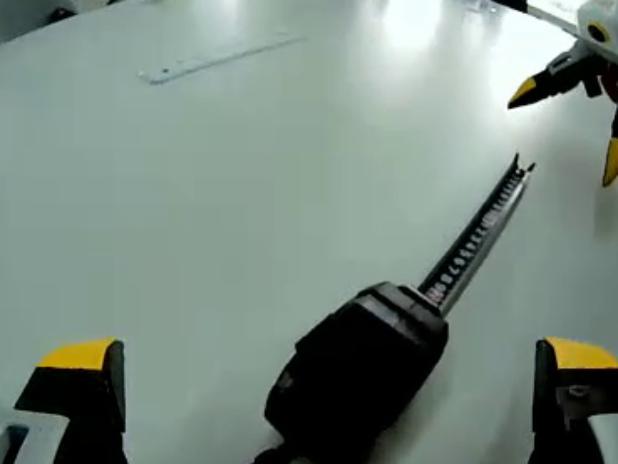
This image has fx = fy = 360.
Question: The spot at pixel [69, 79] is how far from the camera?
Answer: 41.5 centimeters

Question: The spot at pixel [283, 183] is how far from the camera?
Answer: 30.0 centimeters

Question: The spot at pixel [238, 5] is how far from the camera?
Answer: 70.9 centimeters

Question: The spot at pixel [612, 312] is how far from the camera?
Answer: 22.0 centimeters

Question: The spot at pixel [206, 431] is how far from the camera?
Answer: 16.4 centimeters

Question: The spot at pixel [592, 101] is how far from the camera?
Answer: 57.0 centimeters

